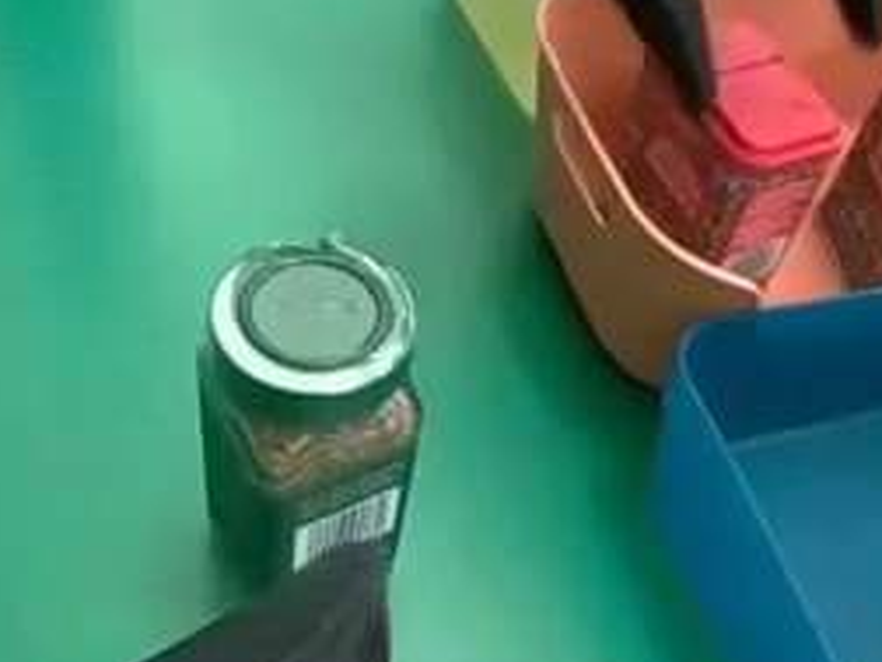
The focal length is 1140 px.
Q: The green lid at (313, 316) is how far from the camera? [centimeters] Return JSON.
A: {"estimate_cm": 24.7}
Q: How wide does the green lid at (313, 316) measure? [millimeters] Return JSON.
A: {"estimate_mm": 42}
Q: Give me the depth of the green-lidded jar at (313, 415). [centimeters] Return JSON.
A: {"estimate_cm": 24.4}
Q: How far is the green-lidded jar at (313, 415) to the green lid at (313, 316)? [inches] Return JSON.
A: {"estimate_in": 0.8}
